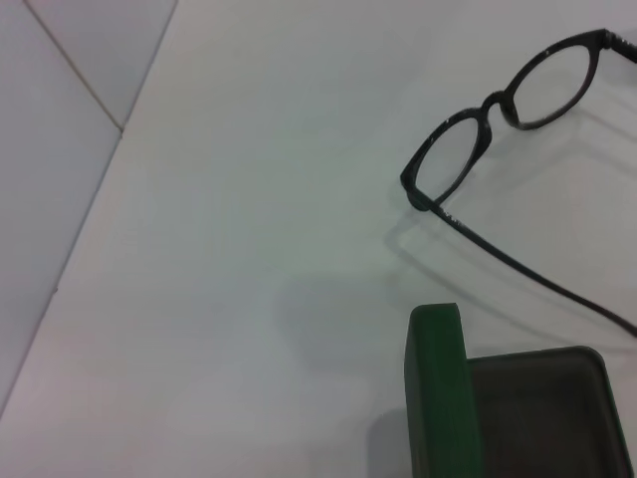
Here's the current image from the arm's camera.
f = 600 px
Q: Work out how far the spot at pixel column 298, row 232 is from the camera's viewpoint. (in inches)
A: 15.0 inches
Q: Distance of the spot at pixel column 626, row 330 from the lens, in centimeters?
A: 29.3 centimeters
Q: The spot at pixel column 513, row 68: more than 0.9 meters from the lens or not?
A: nope
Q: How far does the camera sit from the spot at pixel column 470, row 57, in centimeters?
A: 42.6 centimeters
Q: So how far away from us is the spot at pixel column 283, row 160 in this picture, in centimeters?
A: 41.9 centimeters
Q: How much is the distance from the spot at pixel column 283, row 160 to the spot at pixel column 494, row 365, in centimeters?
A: 20.3 centimeters
